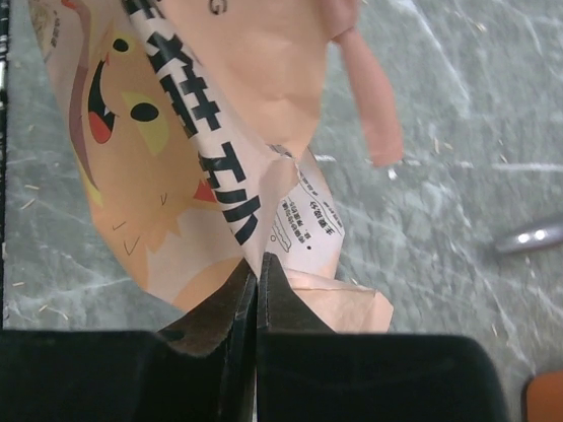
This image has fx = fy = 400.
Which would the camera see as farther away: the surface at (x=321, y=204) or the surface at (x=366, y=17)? surface at (x=366, y=17)
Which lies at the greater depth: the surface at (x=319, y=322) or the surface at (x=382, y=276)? surface at (x=382, y=276)
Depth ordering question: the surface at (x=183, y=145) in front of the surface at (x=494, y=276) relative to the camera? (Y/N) Y
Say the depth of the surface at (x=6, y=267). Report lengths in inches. 9.8
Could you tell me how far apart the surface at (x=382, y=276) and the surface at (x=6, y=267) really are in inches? 9.8
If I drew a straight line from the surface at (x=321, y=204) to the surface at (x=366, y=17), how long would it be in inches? 6.6
